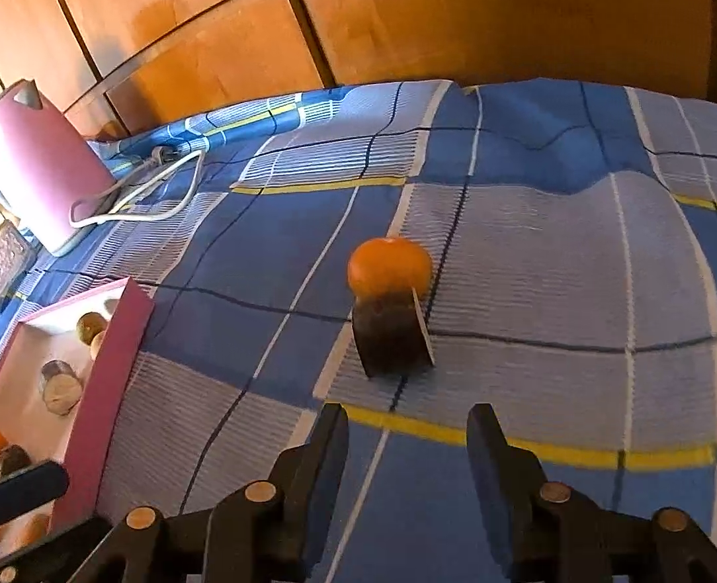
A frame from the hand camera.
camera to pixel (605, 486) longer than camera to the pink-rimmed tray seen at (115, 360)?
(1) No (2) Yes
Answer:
(1)
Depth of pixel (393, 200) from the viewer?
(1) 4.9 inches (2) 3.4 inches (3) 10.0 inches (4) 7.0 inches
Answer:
(3)
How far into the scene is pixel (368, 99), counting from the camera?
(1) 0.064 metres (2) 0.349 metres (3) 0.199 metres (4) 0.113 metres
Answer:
(2)
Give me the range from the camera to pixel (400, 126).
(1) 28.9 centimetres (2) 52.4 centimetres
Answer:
(1)
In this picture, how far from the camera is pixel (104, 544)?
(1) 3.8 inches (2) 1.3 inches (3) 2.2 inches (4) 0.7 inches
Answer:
(3)
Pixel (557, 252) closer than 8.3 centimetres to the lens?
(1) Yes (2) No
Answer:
(2)
